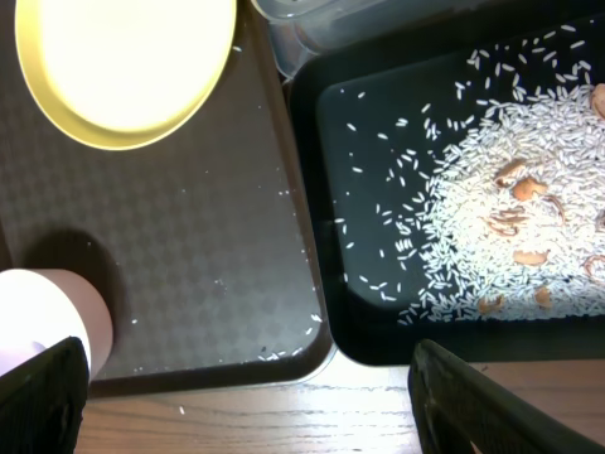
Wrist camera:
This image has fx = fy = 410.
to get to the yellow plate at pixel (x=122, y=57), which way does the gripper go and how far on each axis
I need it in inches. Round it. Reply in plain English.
About 4 inches to the left, 2 inches up and 10 inches forward.

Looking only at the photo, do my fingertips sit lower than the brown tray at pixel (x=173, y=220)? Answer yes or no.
Yes.

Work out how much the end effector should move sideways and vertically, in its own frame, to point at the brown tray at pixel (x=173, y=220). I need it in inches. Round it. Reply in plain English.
The alignment correction needed for the brown tray at pixel (x=173, y=220) in the gripper's frame is 2 inches to the left and 2 inches down.

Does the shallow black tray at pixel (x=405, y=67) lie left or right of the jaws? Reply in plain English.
From what I can see, right.

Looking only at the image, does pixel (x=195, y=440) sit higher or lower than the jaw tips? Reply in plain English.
In the image, pixel (x=195, y=440) appears lower than the jaw tips.

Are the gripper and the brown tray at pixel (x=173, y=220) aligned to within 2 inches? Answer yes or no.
no

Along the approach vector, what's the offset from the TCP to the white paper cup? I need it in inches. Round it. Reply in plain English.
Approx. 9 inches.

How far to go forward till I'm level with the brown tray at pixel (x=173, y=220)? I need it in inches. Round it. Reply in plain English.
9 inches in the pointing direction.

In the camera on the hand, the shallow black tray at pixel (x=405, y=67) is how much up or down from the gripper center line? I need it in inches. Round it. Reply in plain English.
Roughly 2 inches up.

